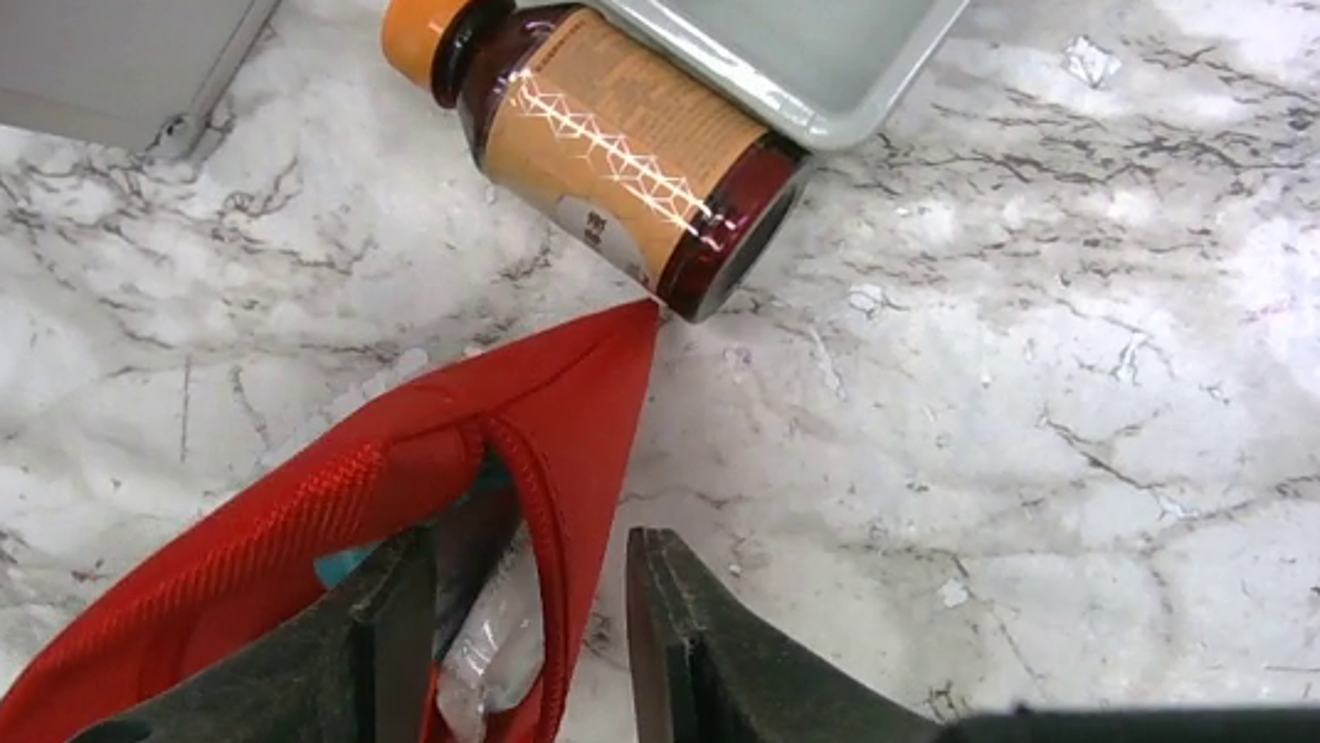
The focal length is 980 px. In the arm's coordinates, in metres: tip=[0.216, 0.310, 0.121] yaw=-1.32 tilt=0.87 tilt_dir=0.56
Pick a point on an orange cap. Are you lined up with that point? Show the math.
Orange cap: at (433, 18)
Going straight down, the gripper lands at: (543, 539)
Error right in the picture ~ -0.046 m
Error up in the picture ~ 0.105 m
Picture right, in the arm's axes = (cos(yaw), sin(yaw)) = (cos(-1.32), sin(-1.32)) = (0.248, -0.969)
Picture up, in the arm's axes = (-sin(yaw), cos(yaw)) = (0.969, 0.248)
Move = error right * picture right + error up * picture up = -0.046 * (0.248, -0.969) + 0.105 * (0.969, 0.248) = (0.090, 0.071) m
Target = tip + move = (0.216, 0.310) + (0.090, 0.071) = (0.306, 0.381) m
Distance to move = sqrt(0.090**2 + 0.071**2) = 0.115 m
Lined up (within 0.02 m)? 0.115 >= 0.02, so no
